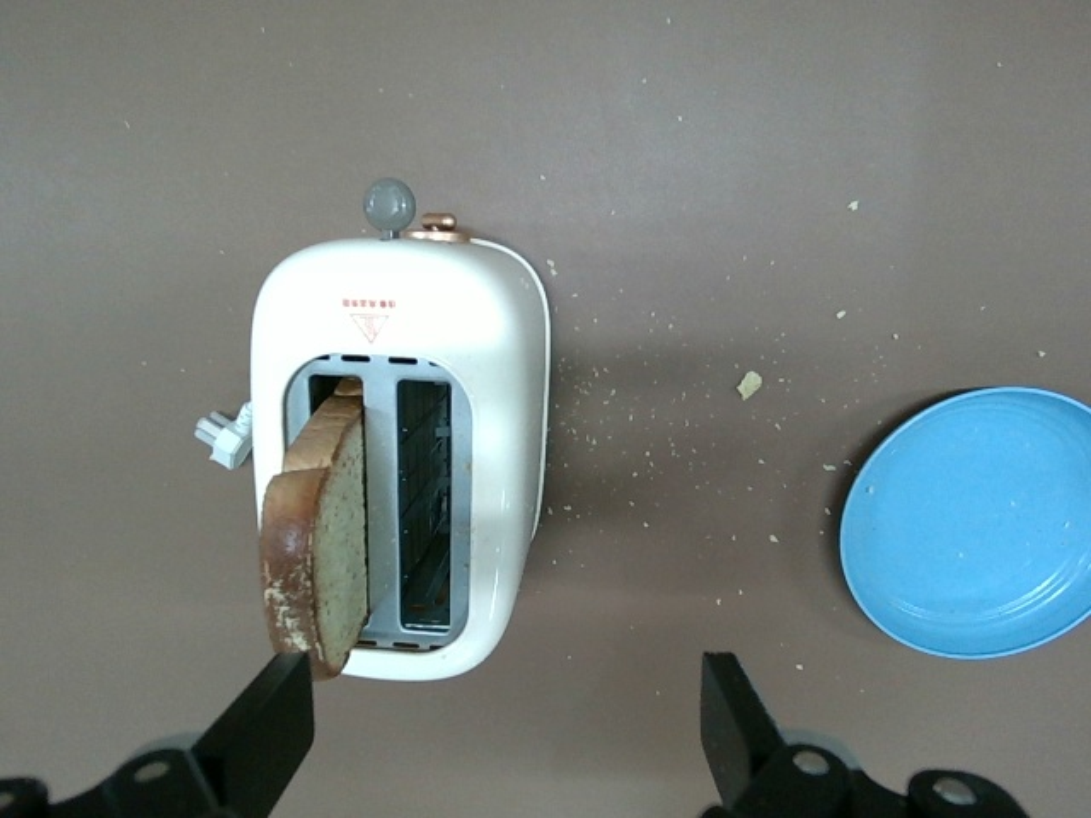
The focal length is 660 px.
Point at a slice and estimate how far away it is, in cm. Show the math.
Location: (312, 510)
Opposite edges: (309, 422), (316, 678)
Size in pixels = √((316 − 309)² + (678 − 422)²) = 256 px
Real size ≈ 10.5 cm
Depth = focal length × real size / size in pixels = 660 × 10.5 / 256 = 27.1 cm
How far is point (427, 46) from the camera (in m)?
0.412
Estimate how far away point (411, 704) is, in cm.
53.1
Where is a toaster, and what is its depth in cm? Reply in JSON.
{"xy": [430, 314], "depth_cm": 29.0}
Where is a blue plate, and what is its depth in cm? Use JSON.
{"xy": [967, 512], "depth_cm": 46.0}
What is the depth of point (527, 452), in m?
0.342
